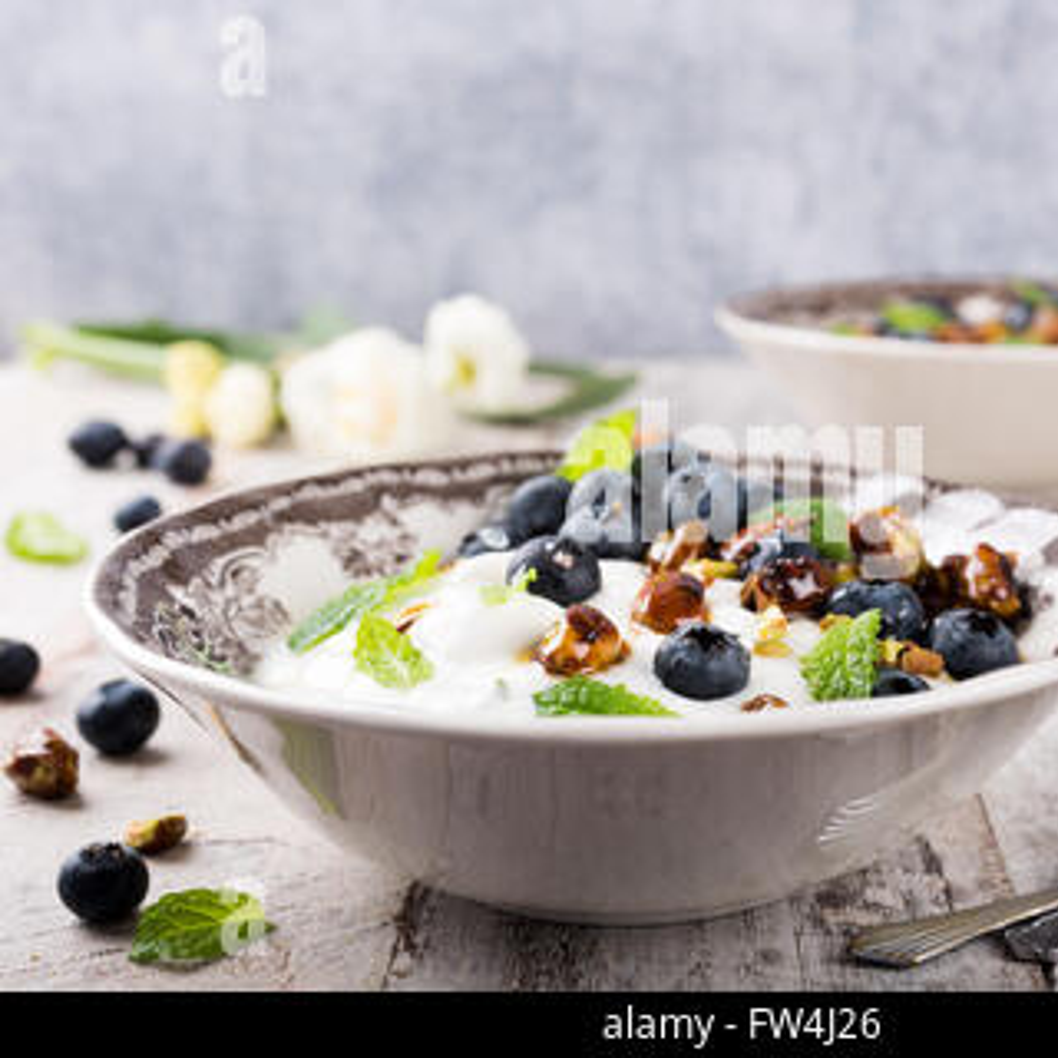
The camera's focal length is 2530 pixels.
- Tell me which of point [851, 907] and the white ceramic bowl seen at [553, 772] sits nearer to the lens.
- Pretty sure it's the white ceramic bowl seen at [553, 772].
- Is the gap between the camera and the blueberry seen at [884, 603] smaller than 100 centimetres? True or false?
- True
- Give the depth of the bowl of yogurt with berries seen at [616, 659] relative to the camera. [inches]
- Its depth is about 15.5 inches.
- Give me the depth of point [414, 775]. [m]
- I'd estimate 0.356 metres.
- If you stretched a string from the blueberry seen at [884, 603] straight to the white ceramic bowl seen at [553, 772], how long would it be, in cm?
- My estimate is 8.8 centimetres.
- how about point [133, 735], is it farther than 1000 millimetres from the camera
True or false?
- False
